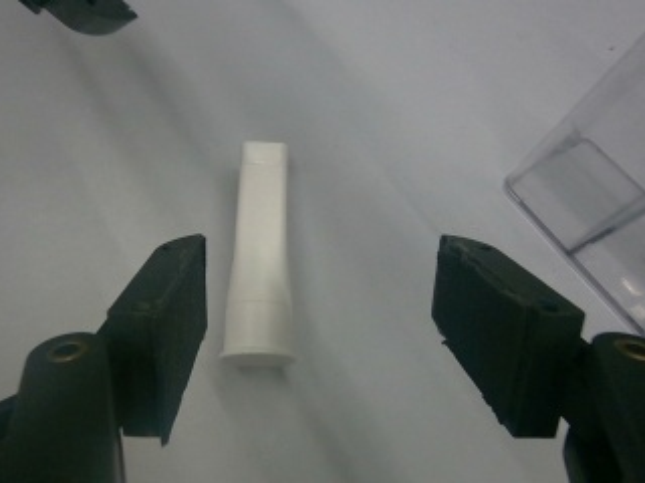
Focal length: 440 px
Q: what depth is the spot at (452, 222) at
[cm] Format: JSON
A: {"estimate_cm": 20}
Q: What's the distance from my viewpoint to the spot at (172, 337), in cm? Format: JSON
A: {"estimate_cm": 7}
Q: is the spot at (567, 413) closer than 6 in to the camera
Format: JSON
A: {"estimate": true}
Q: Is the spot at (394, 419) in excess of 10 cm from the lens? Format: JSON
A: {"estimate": true}
